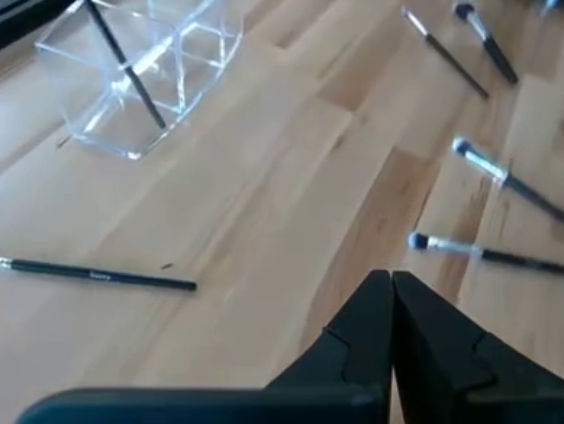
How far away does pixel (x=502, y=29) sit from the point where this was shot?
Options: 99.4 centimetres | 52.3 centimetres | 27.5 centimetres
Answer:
52.3 centimetres
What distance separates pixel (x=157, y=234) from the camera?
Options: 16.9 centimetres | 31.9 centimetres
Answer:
31.9 centimetres
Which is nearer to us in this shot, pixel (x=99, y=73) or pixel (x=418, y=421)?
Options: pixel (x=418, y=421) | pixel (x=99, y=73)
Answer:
pixel (x=418, y=421)
